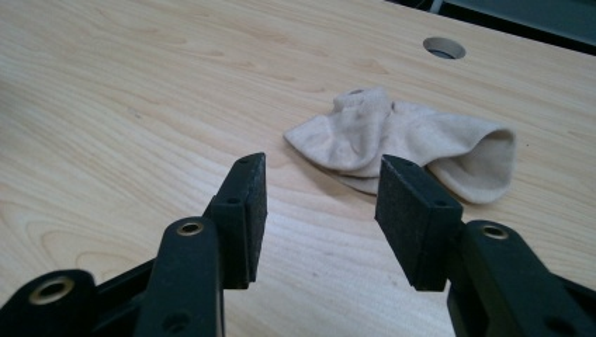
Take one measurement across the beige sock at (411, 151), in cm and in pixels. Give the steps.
Physical span ~ 14.9 cm
Edge pixels: (309, 121), (510, 181)
Span in the image = sqrt((510 - 309)**2 + (181 - 121)**2) = 210 px
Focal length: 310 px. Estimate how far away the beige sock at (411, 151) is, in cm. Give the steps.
Distance = focal length * physical span / span in the image = 310 * 14.9 / 210 = 22.0 cm
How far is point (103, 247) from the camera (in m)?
0.184
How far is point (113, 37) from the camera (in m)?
0.333
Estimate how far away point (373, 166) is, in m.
0.208
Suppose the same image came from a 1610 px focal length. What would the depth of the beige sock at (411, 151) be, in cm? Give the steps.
Distance = focal length * physical span / span in the image = 1610 * 14.9 / 210 = 114.2 cm
